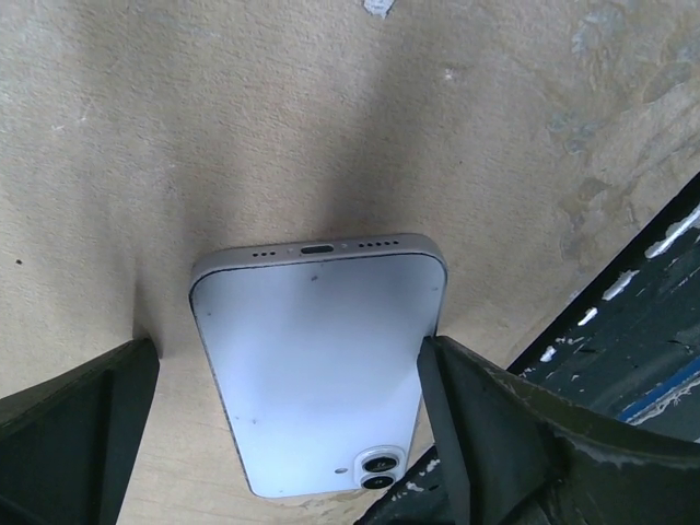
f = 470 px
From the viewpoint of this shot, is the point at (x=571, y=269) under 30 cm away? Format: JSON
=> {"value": true}
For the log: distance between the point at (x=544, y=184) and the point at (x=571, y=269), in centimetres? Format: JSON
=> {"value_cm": 3.7}
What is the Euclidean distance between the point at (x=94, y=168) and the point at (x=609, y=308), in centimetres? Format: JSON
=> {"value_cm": 15.6}
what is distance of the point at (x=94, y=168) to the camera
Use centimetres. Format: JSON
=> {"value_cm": 10.1}
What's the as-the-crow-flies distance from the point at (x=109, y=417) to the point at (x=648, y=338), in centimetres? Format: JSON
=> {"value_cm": 17.5}
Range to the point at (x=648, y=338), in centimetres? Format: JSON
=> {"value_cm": 17.2}
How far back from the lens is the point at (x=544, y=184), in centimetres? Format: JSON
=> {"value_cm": 12.3}
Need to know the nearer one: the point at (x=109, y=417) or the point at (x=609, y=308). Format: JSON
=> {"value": "point at (x=109, y=417)"}
